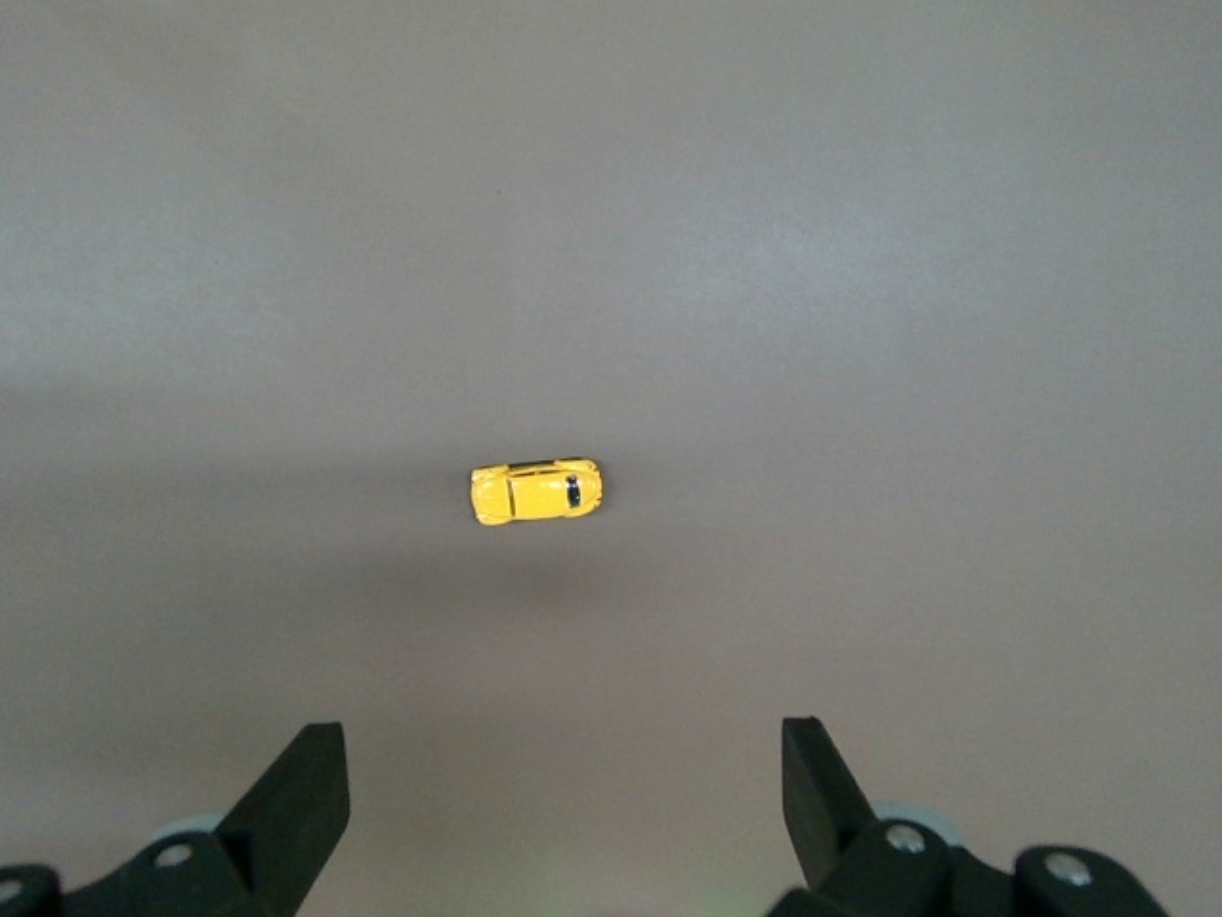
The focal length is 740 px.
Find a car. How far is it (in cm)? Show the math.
Position in the image: (562, 488)
Endpoints: (472, 497), (601, 484)
Span in the image = sqrt((601 - 472)^2 + (497 - 484)^2) = 130 px
Actual span: about 10.3 cm
Depth = focal length * actual span / span in the image = 740 * 10.3 / 130 = 58.6 cm
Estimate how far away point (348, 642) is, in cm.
65.5
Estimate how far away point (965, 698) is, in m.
0.622
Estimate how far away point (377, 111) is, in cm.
57.9
